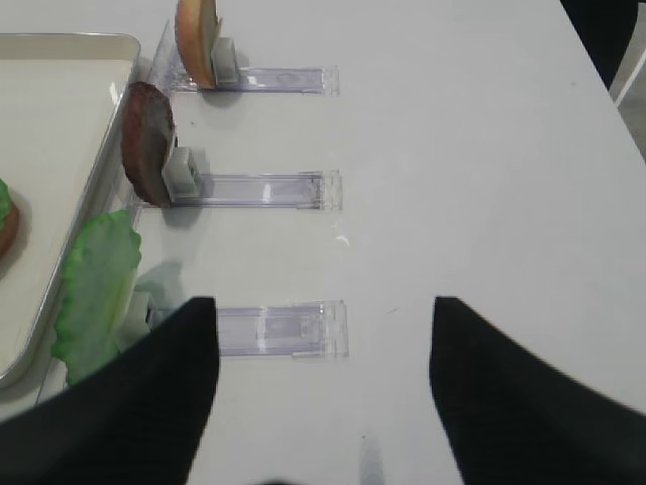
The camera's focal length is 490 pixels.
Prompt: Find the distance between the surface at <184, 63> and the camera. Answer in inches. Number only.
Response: 17.5

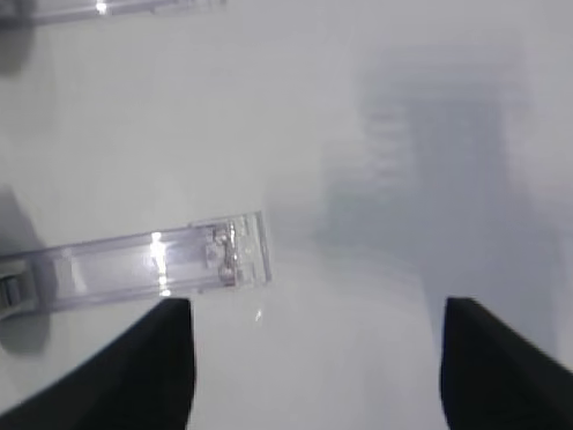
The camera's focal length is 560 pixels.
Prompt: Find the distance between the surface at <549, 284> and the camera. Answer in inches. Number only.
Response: 11.6

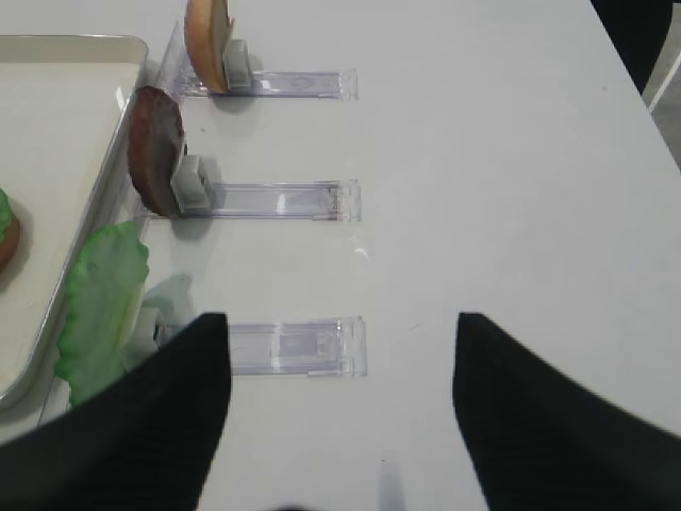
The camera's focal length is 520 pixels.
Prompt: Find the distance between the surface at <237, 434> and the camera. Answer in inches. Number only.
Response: 12.2

